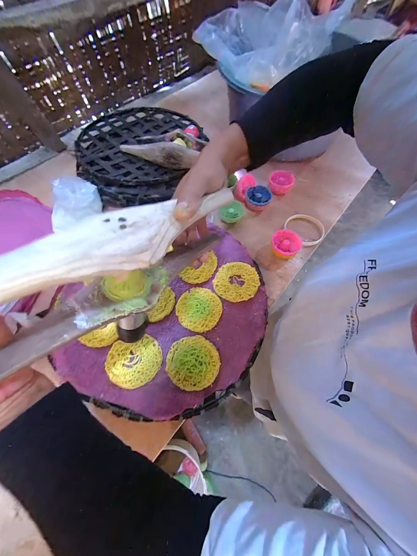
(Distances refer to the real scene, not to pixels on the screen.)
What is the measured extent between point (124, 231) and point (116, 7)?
0.939 meters

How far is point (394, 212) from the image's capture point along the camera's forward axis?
0.223 m

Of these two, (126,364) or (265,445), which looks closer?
(126,364)

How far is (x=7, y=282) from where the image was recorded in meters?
0.120

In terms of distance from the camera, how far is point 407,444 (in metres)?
0.143

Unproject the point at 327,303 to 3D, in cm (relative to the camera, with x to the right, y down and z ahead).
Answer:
(15.4, 3.3, 27.5)

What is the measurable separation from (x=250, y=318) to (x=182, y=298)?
122 millimetres

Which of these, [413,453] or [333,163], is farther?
[333,163]

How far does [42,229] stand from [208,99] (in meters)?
0.725

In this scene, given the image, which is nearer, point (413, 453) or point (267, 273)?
point (413, 453)

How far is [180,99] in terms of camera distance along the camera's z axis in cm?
74.1

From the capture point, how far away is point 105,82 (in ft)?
2.522

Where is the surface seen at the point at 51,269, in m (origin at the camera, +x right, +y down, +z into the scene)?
(-0.097, -0.006, 0.131)

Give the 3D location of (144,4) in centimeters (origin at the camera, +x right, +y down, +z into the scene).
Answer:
(-20.5, -87.0, 67.2)

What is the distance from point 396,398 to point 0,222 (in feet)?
2.478

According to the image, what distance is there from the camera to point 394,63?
0.208 meters

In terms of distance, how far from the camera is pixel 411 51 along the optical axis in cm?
20.0

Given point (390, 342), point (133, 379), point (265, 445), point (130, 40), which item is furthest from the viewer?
point (265, 445)

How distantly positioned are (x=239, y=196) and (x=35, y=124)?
0.709 metres

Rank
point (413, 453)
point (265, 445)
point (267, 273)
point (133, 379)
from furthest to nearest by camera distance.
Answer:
point (265, 445) > point (267, 273) > point (133, 379) > point (413, 453)

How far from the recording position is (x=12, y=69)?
603 mm

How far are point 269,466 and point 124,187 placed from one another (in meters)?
1.332

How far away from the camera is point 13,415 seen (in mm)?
159
